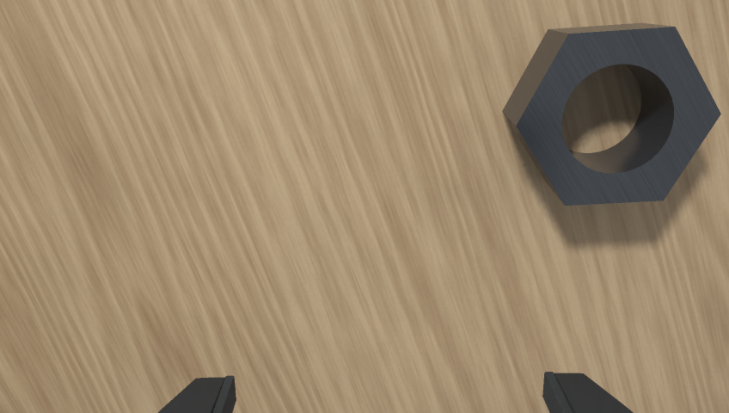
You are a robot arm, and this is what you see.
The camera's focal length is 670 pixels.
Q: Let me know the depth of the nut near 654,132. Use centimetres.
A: Its depth is about 15.6 cm.
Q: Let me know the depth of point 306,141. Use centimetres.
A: Its depth is about 17.3 cm.
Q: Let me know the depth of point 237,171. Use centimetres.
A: Its depth is about 17.6 cm.
